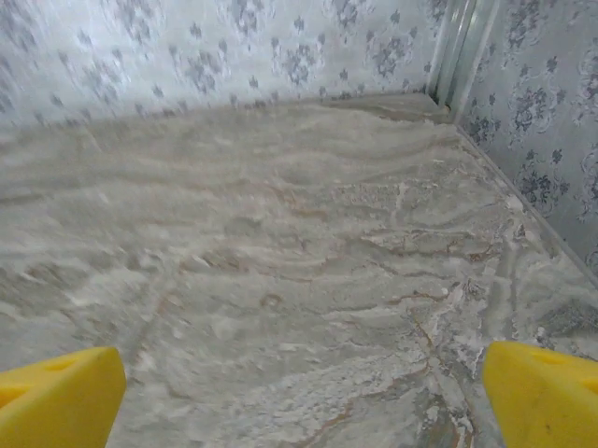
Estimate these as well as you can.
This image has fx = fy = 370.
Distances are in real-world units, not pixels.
Measure how far the point at (412, 260) and the point at (128, 128) are from each other. approx. 33.8cm
Which is the far one, the point at (417, 179) or the point at (486, 133)? the point at (486, 133)
Kindly provide the distance between the point at (142, 120) and the point at (20, 283). approx. 22.6cm
